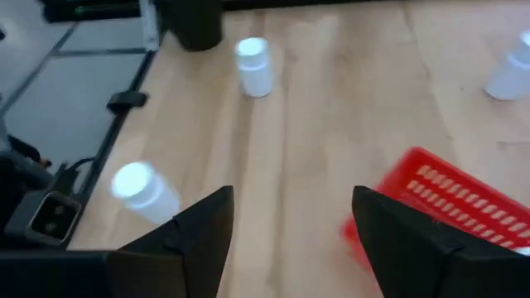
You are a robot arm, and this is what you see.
Question: Question for the scene: gripper goes 30 cm ahead in its facing direction — is the red basket at (424, 182) still beyond it?
Answer: no

Question: To point the jaws dead-on at the bottle at (150, 197), how much should they move horizontally and vertically in the gripper frame, in centimeters? Count right and down as positive.
Answer: [-11.5, 6.9]

Question: How far forward, along the gripper's axis, is the white cap at (135, 180) from the tips of the jaws, in centimeters?
Answer: 11.5

Question: Estimate how far the white cap at (135, 180) sits to the left or right of the gripper tips. Give it in centimeters. Positive means right.
Answer: -12.6

Question: How far must I push the gripper forward so the fingertips line up with the bottle at (150, 197), in centimeters?
Answer: 11.5

Question: Whether the red basket at (424, 182) is to the gripper's right.
Answer: yes

